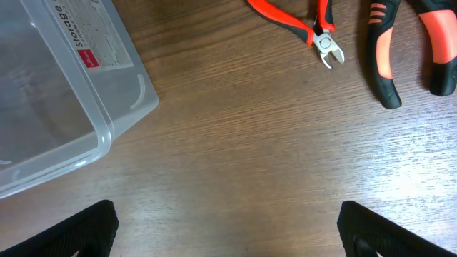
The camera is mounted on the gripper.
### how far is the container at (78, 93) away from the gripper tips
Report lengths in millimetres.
about 110 mm

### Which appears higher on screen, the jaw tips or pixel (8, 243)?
the jaw tips

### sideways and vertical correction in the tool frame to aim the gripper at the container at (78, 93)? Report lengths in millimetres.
87 mm to the left / 34 mm up

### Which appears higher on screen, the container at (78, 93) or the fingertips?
the container at (78, 93)

